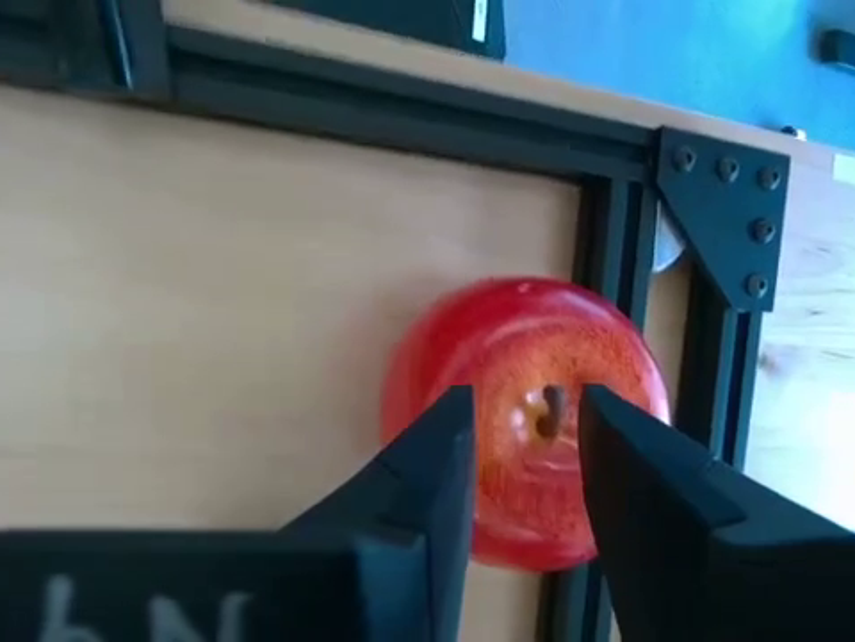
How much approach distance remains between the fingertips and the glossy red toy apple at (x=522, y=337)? about 0.036 meters
